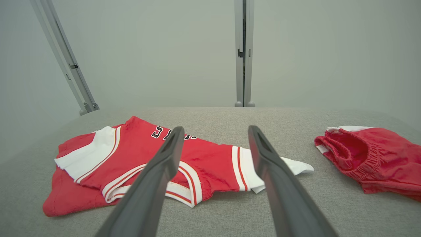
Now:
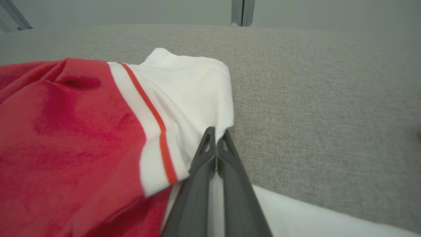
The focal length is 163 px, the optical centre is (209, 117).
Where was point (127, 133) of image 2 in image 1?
[213, 145]
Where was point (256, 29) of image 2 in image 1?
[252, 109]
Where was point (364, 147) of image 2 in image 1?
[292, 149]
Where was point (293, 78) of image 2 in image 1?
[268, 129]
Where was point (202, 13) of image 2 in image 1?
[218, 96]
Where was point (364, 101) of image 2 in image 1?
[295, 136]
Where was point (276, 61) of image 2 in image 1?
[261, 123]
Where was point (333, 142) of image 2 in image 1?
[281, 148]
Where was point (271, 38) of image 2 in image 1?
[259, 113]
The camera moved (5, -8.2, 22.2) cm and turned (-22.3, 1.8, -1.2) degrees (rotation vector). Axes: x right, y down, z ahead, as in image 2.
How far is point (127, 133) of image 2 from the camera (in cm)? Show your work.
In image 1: (213, 145)
Lens distortion: small
With the camera's turn undone = (213, 145) rotated by (22.3, -1.8, 1.2) degrees = (208, 81)
Parallax in x = 208 − 127 = 81 px
Pixels from centre = 208 − 209 = -1 px
Depth = (focal length × move right − pixels from centre × move ahead) ÷ parallax = (163 × 5 − (-1) × 22.2) ÷ 81 = (815 − (-22.2)) ÷ 81 = 837.2 ÷ 81 = 10.3 cm
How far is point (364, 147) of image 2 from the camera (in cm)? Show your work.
In image 1: (292, 149)
Lens distortion: too large to triangulate
Depth ≈ 10.5 cm
